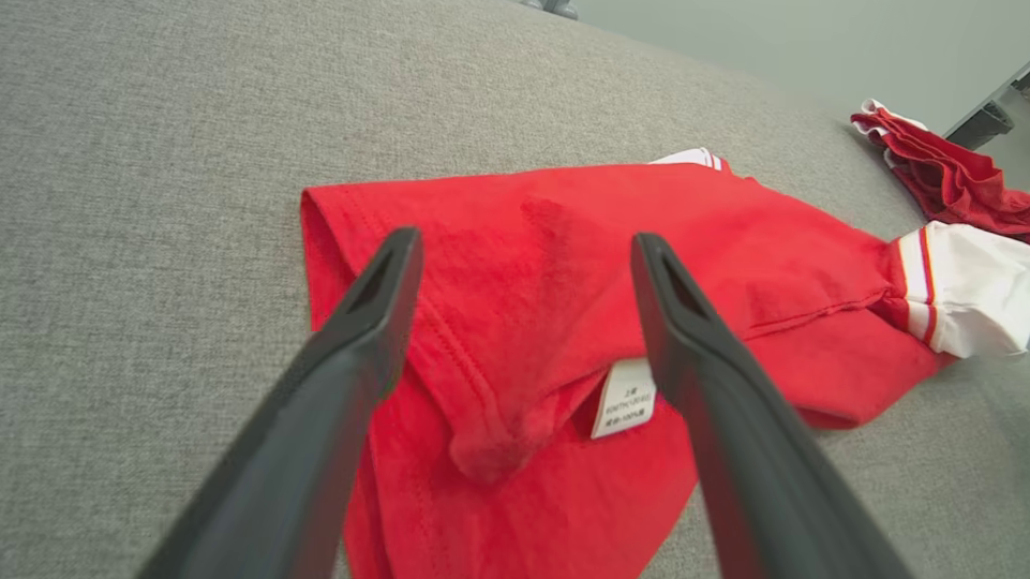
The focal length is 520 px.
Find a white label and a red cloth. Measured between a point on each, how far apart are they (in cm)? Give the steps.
White label: at (627, 390), depth ~ 16.7 cm
Red cloth: at (513, 514), depth ~ 15.6 cm
Difference in the image plane ~ 5.0 cm
Depth difference = 16.7 - 15.6 = 1.1 cm
Straight-line distance = sqrt(difference in the image plane**2 + depth difference**2) = sqrt(5.0**2 + 1.1**2) = 5.1 cm
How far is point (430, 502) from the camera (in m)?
0.153
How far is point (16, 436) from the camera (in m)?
0.130
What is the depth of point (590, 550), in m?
0.158
